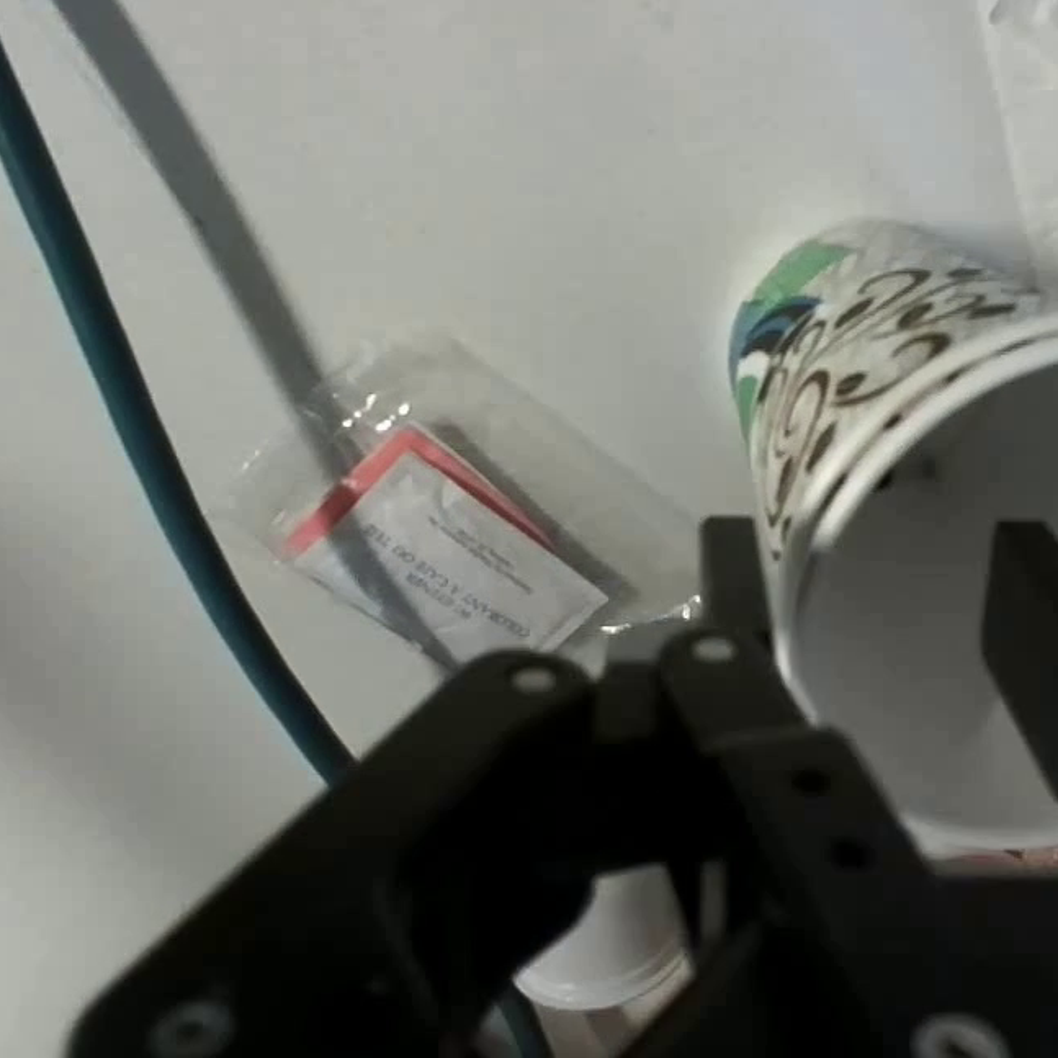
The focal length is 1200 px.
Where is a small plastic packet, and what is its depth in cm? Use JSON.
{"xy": [432, 499], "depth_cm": 28.2}
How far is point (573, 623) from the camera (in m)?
0.30
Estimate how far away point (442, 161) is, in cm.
25.4
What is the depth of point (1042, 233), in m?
0.28
